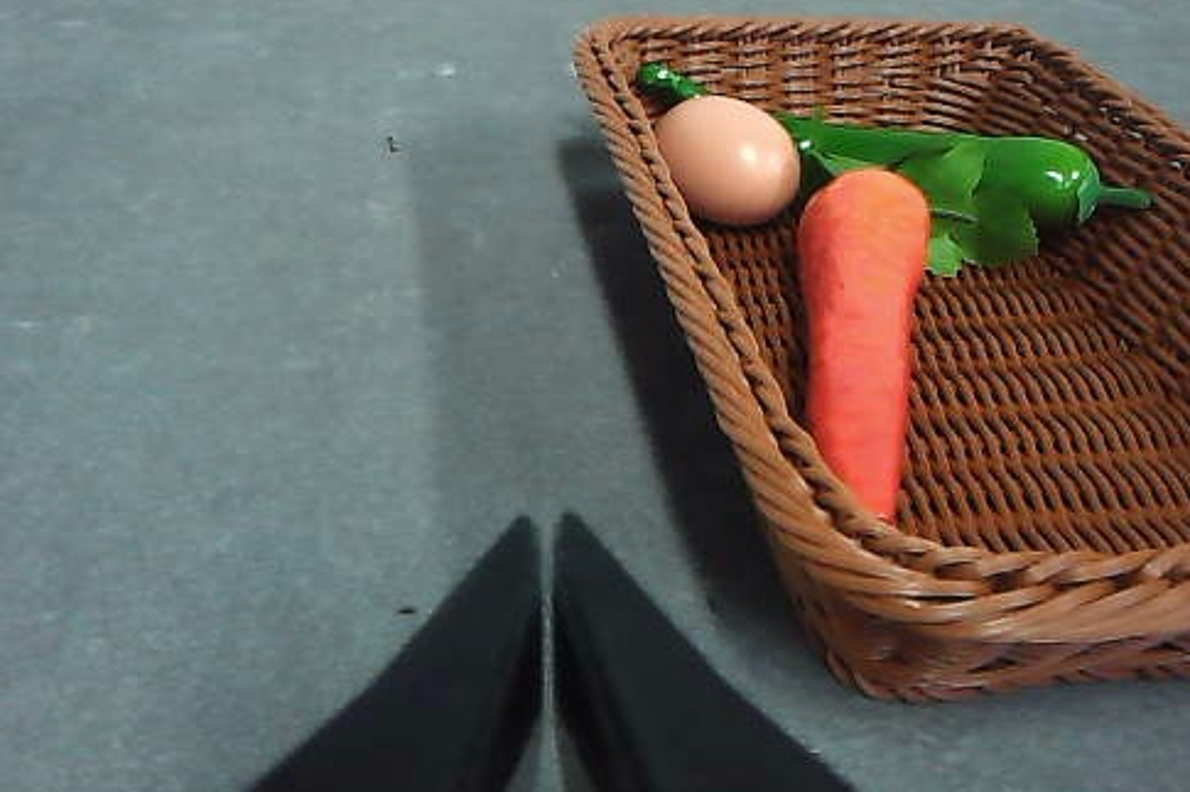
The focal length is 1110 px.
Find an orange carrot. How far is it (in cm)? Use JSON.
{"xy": [867, 324], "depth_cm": 30.6}
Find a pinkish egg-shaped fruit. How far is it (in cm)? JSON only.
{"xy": [732, 158], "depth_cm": 38.9}
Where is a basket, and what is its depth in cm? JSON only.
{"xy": [1120, 498], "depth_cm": 30.0}
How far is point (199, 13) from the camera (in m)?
0.599
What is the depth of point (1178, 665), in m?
0.254
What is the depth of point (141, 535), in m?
0.286
